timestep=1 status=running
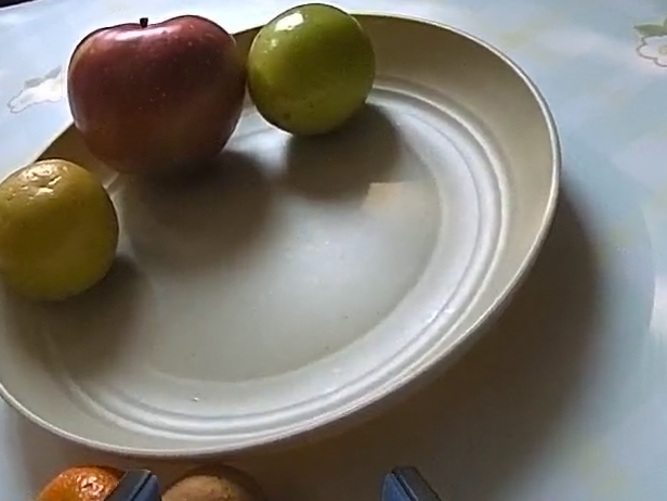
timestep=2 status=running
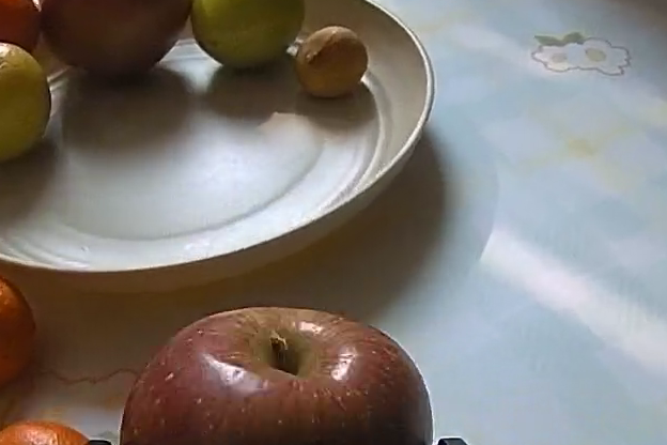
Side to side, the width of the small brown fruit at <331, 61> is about 28 mm.
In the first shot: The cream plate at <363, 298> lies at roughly 240 mm from the camera.
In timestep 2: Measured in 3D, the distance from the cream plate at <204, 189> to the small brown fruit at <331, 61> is 71 mm.
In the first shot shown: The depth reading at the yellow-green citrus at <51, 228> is 251 mm.
